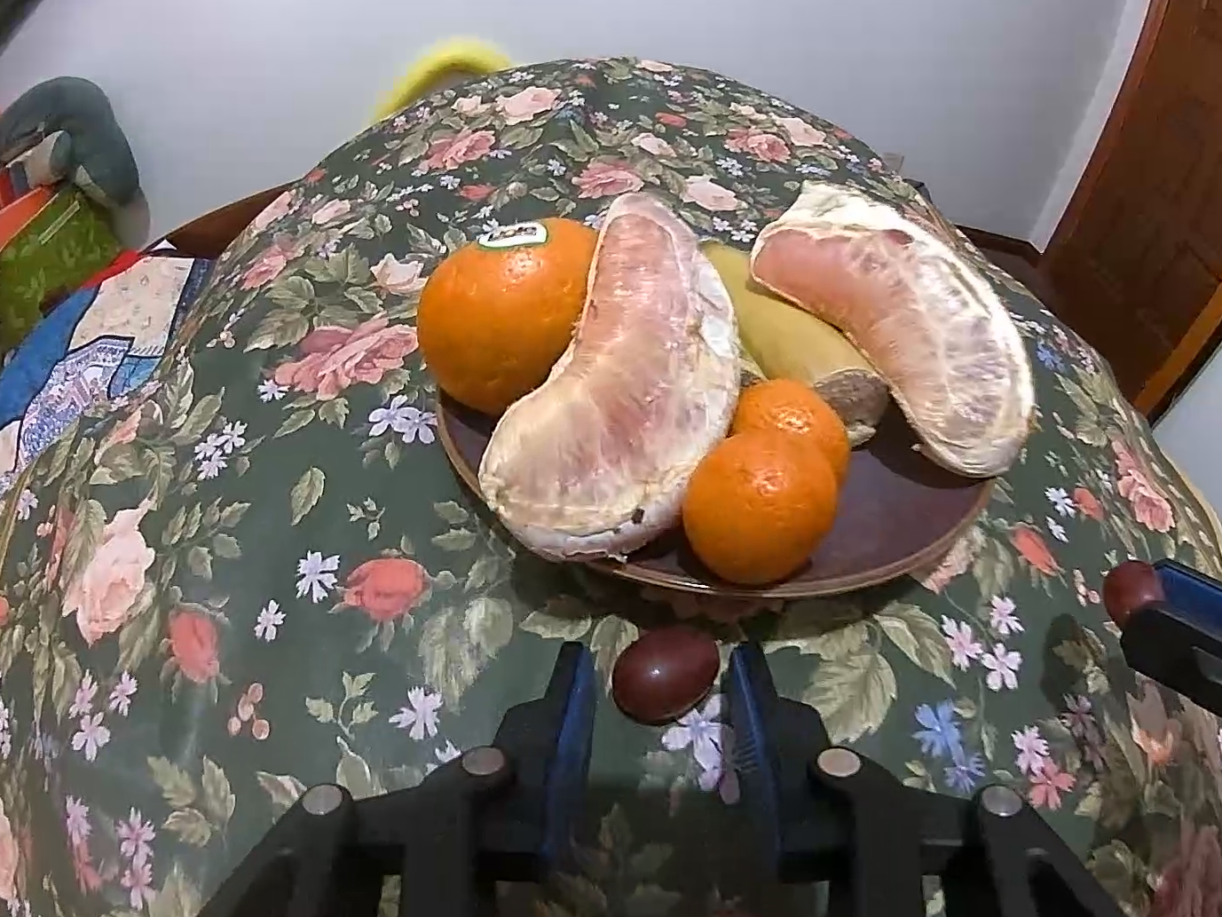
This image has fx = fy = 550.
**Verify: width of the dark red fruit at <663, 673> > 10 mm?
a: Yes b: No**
a: Yes

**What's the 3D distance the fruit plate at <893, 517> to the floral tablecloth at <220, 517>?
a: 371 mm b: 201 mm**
b: 201 mm

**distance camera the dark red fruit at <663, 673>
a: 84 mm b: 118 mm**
b: 118 mm

